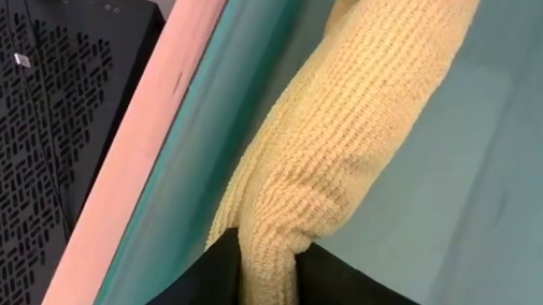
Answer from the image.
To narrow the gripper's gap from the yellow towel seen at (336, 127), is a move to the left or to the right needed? right
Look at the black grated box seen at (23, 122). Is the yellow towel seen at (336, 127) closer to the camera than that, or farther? closer
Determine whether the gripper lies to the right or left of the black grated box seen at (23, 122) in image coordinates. right
